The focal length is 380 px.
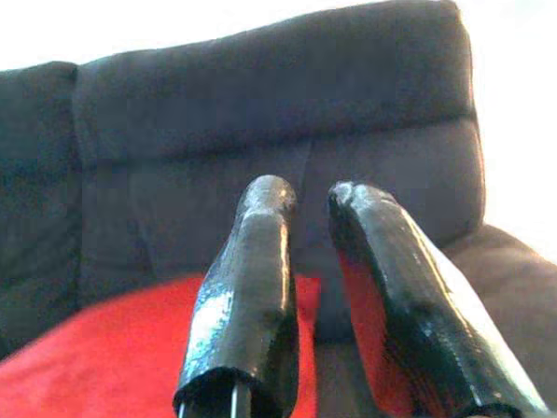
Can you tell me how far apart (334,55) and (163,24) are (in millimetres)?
332

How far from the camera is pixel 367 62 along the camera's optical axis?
52.6cm

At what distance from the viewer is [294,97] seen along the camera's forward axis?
1.772 feet

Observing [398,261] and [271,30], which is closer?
[398,261]

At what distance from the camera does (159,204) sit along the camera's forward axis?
581 millimetres

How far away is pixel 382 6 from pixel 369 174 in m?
0.24

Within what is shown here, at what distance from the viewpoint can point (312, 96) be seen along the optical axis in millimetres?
538

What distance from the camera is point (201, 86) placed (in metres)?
0.56

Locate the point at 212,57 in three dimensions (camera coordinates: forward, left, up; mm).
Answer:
(561, 101, 231)

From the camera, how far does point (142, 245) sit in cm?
57.8

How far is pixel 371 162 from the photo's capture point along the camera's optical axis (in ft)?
1.77

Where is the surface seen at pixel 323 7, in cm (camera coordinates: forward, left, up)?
(60.3, -7.3, 33.0)

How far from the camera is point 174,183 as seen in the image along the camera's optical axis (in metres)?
0.58

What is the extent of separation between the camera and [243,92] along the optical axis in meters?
0.55

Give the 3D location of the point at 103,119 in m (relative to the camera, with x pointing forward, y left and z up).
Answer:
(0.593, 0.282, 0.143)

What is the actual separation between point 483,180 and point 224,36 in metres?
0.45

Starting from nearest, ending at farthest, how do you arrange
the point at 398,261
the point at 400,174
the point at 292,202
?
the point at 398,261 → the point at 292,202 → the point at 400,174

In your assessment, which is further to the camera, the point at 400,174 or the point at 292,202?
the point at 400,174

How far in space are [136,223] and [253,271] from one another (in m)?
0.57

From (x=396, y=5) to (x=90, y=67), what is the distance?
0.50 meters

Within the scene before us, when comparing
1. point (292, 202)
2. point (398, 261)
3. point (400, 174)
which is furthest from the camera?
point (400, 174)
